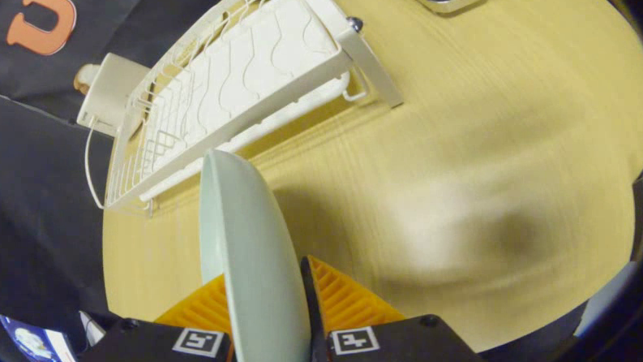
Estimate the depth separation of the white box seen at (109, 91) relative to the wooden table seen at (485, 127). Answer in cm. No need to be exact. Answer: 22
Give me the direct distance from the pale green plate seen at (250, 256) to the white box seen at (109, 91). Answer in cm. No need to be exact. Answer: 57
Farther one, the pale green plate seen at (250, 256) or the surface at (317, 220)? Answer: surface at (317, 220)
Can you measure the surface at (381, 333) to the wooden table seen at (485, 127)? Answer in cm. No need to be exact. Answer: 17
